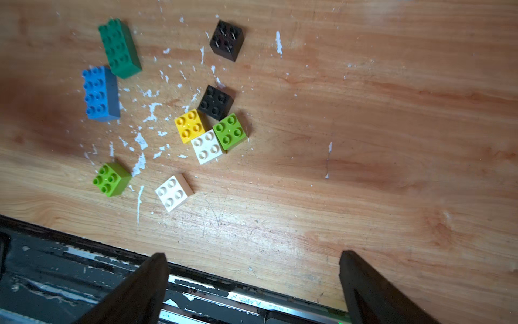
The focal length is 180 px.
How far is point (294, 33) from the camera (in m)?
0.232
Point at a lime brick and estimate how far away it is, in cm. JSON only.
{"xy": [112, 179], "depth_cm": 23.7}
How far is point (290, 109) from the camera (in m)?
0.232
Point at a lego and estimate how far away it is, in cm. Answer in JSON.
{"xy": [116, 34], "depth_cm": 24.3}
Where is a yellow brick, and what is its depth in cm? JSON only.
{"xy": [189, 125], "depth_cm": 22.9}
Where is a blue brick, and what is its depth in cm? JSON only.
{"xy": [101, 99], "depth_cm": 24.2}
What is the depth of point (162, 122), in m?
0.253
